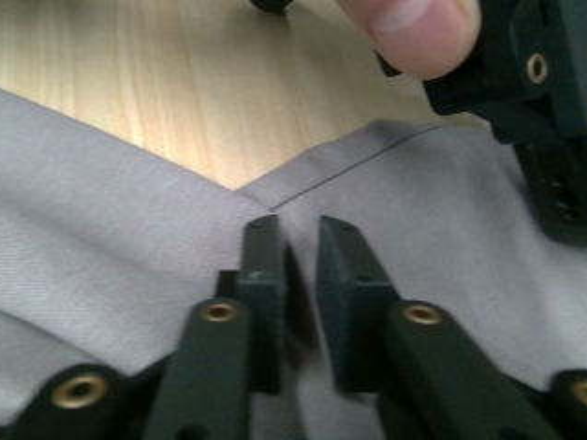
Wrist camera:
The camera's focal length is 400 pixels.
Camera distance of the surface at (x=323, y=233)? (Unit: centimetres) about 9 cm
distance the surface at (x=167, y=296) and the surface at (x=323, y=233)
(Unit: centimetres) about 4 cm
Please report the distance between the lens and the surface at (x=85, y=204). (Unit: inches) about 5 in
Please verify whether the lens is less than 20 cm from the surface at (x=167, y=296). yes
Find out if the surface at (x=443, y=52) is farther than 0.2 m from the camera no
